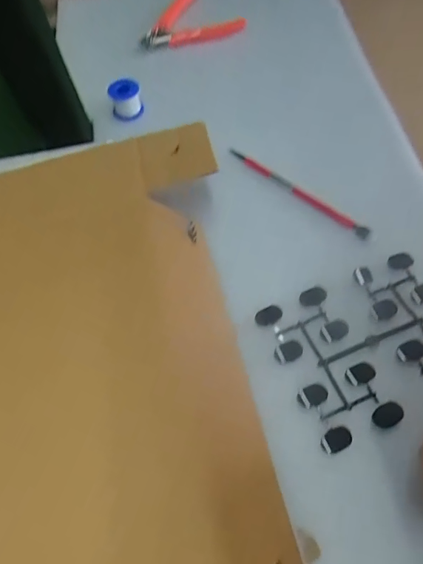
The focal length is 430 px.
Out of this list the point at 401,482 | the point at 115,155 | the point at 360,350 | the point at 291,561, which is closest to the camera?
the point at 291,561

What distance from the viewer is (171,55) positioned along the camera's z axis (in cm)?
44.7

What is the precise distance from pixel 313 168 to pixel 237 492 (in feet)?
0.952

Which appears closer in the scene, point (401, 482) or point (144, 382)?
point (401, 482)

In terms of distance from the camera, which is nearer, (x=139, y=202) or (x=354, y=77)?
(x=354, y=77)

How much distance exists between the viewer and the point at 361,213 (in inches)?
18.33

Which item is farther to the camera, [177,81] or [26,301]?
[177,81]

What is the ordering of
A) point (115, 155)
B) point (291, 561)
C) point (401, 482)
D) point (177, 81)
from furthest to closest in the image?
1. point (177, 81)
2. point (115, 155)
3. point (401, 482)
4. point (291, 561)

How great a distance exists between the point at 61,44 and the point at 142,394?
477 millimetres

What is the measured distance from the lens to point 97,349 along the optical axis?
0.315m

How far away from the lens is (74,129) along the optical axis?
14.58 inches

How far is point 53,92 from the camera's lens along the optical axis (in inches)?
13.39

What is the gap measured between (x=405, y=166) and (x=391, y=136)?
57 mm

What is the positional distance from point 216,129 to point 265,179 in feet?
0.404

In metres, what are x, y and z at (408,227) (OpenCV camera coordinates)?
(0.223, -0.062, 0.485)

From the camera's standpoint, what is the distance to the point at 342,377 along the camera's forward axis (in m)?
0.274

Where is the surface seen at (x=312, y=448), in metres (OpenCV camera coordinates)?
(0.060, 0.099, 0.257)

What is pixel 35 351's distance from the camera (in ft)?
1.033

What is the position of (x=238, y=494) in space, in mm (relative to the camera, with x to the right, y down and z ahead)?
(15, 121, 243)

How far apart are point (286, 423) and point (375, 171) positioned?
25.5 centimetres

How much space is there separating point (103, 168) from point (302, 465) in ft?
0.778

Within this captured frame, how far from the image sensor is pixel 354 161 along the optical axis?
0.386 meters

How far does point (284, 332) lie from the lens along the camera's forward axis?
293 mm
